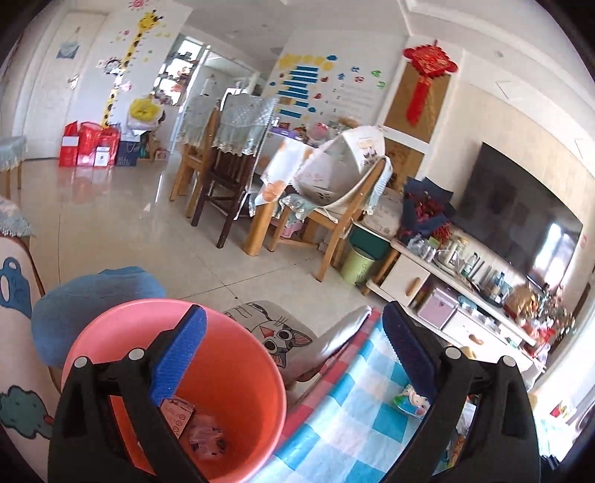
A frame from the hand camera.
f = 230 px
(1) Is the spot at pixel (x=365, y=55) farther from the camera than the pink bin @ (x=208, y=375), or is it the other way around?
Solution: spot at pixel (x=365, y=55)
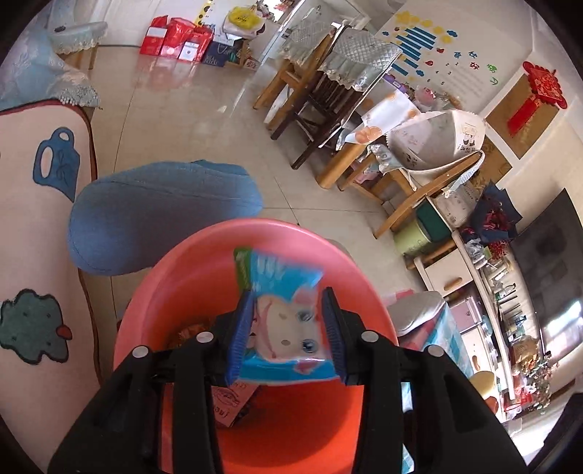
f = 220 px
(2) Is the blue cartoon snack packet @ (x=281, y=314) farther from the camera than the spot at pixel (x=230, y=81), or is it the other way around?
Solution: spot at pixel (x=230, y=81)
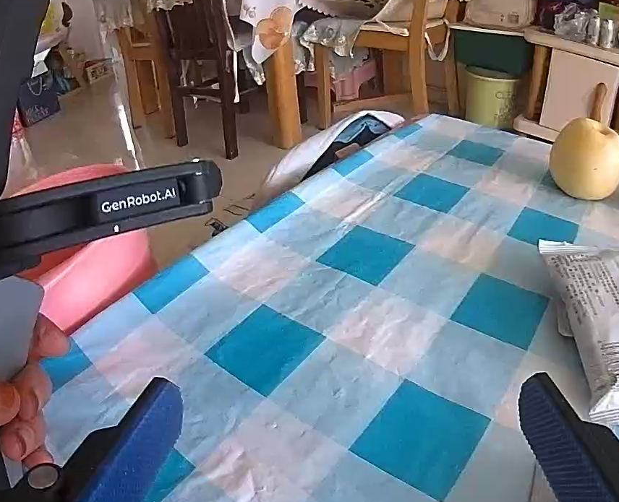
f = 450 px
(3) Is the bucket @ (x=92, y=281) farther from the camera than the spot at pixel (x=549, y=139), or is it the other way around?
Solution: spot at pixel (x=549, y=139)
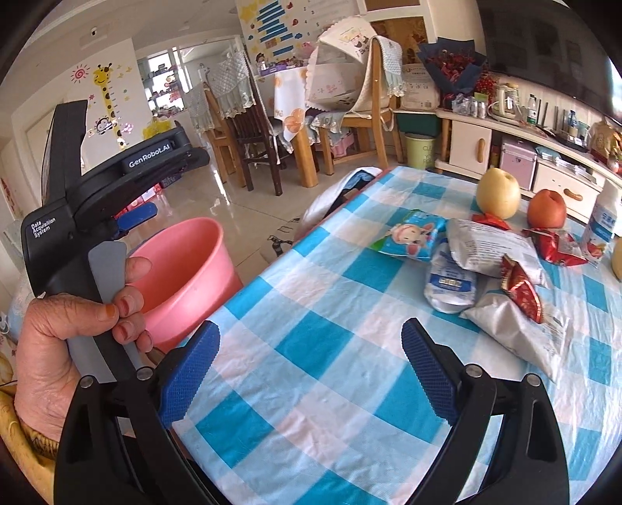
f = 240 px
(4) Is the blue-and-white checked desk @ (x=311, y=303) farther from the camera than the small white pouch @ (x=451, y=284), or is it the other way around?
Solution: blue-and-white checked desk
